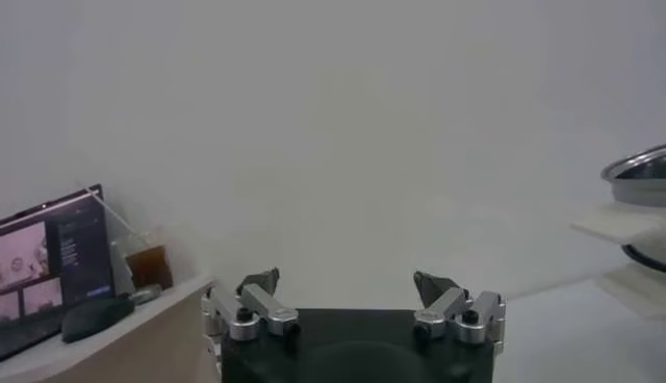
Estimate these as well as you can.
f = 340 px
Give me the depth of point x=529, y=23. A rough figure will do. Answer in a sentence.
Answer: The photo places point x=529, y=23 at a depth of 23 inches.
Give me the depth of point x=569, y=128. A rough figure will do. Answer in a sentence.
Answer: The photo places point x=569, y=128 at a depth of 23 inches.
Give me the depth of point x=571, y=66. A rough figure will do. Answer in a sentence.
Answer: The photo places point x=571, y=66 at a depth of 23 inches.
